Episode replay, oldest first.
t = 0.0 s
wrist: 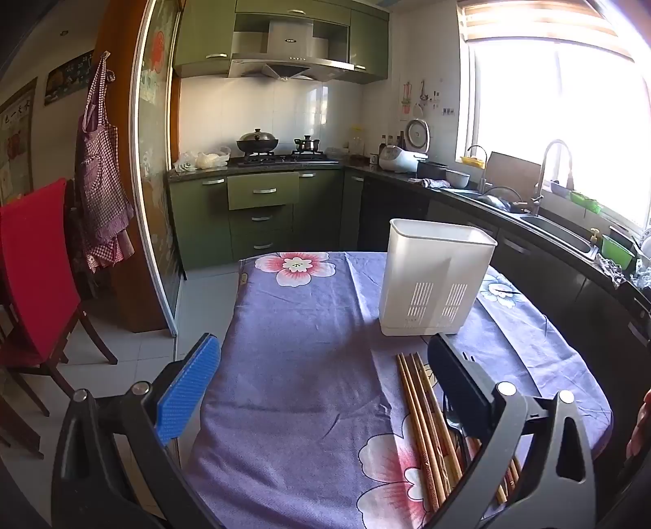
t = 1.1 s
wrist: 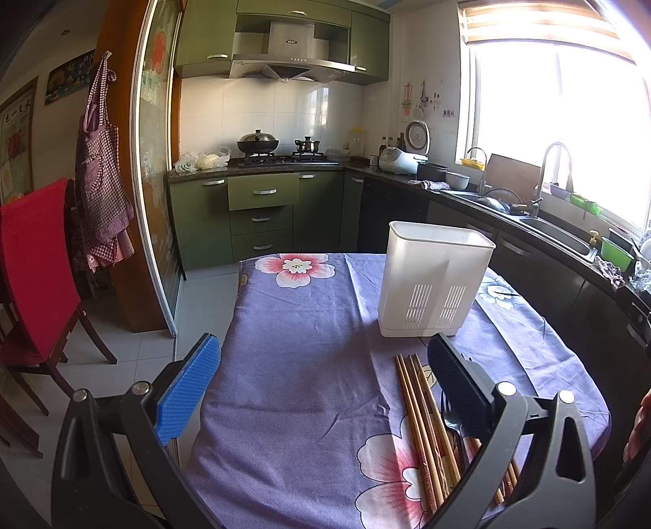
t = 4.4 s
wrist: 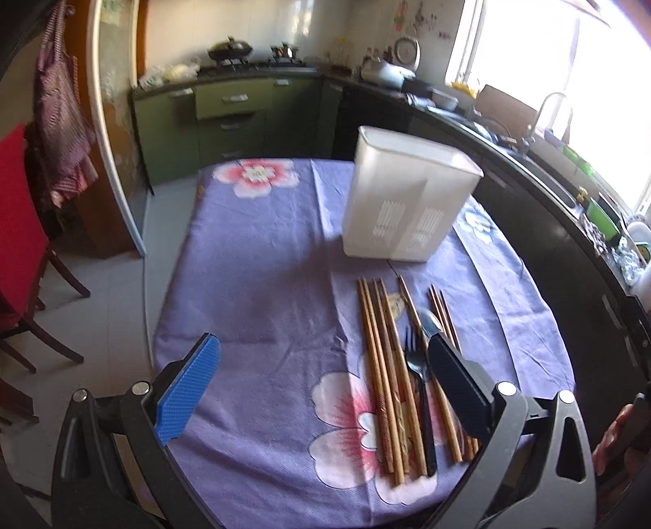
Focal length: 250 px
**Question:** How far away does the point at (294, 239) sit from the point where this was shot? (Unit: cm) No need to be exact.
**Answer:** approx. 34cm

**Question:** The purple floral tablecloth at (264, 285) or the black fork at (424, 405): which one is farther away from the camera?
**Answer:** the purple floral tablecloth

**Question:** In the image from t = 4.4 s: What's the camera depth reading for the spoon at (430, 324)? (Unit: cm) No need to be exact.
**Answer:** approx. 28cm

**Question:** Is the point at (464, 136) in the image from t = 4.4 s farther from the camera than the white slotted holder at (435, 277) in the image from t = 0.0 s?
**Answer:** yep

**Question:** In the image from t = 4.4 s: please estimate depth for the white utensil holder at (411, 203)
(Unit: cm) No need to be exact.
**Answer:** approx. 26cm

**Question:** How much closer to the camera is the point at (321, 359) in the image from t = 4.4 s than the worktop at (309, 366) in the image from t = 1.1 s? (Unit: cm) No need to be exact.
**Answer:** 6cm

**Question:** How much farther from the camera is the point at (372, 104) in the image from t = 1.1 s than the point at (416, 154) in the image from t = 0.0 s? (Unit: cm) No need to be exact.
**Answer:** 54cm

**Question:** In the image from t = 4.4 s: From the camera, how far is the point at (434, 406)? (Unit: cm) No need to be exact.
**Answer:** approx. 22cm

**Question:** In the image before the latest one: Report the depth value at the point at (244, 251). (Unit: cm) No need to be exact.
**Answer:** approx. 183cm

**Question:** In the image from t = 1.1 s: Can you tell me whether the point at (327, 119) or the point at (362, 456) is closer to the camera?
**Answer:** the point at (362, 456)

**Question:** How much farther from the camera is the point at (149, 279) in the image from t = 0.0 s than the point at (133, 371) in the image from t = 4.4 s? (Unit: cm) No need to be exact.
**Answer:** 30cm

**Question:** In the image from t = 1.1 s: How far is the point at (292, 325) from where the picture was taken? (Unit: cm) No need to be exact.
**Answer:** approx. 37cm

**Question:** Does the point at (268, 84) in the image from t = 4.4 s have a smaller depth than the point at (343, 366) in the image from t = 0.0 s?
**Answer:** nope

